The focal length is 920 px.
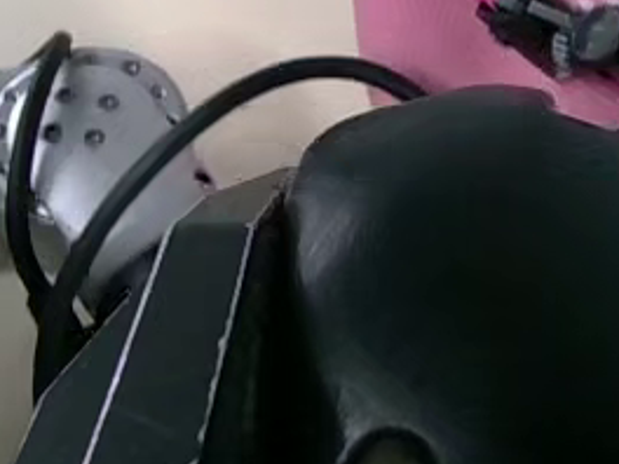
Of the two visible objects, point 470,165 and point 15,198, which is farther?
point 15,198

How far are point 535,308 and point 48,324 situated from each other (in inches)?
7.38

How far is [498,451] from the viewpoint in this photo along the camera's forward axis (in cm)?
6.4

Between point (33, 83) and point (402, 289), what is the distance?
0.212 metres

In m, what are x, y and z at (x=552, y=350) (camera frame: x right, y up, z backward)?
(0.018, -0.008, -0.066)

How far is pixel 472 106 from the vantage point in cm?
8.2

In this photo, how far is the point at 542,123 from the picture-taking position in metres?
0.079

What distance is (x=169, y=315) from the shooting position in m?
0.068

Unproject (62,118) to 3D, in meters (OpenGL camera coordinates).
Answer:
(-0.068, 0.032, -0.259)

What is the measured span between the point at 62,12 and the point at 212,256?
0.399 meters

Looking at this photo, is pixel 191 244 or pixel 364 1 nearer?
pixel 191 244

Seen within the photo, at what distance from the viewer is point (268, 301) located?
0.074 meters

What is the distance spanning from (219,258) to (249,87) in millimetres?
159

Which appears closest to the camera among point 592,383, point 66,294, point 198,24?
point 592,383

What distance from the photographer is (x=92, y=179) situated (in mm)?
253

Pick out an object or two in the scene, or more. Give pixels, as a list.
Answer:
- needle (559,26)

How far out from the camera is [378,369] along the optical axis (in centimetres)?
6.7

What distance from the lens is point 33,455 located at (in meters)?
0.064
